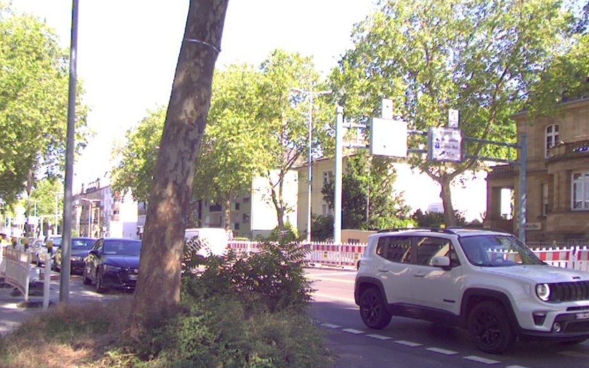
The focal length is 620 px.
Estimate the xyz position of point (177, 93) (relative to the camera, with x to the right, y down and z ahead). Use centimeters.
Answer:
(-114, -84, 593)

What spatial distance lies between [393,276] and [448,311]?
1.33 m

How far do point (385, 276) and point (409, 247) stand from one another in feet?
2.20

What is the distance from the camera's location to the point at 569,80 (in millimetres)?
34885

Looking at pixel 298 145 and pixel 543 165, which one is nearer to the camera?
pixel 543 165

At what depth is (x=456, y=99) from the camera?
3470 centimetres

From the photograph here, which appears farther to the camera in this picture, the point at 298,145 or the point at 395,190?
the point at 395,190

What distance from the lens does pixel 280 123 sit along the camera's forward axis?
55.7 m

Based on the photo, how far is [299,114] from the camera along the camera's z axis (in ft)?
183

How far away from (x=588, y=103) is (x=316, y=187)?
30395mm

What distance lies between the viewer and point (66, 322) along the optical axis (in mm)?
7773

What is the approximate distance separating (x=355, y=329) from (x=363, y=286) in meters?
1.10

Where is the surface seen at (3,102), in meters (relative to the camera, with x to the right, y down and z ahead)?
(-21.92, -5.94, 44.89)

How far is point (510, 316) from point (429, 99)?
3099 cm

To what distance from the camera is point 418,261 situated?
10107 millimetres

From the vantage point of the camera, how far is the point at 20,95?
43.8 meters

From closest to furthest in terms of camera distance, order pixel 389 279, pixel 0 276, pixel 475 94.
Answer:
1. pixel 389 279
2. pixel 0 276
3. pixel 475 94

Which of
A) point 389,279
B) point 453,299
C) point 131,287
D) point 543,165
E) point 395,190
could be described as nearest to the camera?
point 453,299

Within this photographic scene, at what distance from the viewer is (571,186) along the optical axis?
3967 centimetres

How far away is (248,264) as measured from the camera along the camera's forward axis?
927 cm

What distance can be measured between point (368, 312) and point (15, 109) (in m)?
40.8

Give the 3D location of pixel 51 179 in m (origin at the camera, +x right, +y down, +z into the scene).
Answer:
(-21.78, -0.45, 53.38)

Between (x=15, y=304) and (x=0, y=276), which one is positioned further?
(x=0, y=276)
